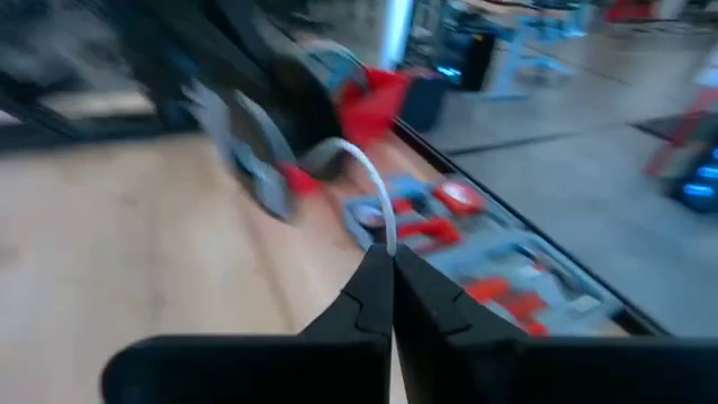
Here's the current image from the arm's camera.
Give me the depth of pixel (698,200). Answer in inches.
84.0 in
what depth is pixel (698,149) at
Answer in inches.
86.4 in
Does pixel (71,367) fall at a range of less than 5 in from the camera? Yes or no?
no
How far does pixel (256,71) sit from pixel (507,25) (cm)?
326.6 cm
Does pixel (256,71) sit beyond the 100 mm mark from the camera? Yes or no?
yes
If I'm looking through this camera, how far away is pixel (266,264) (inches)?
15.0 in
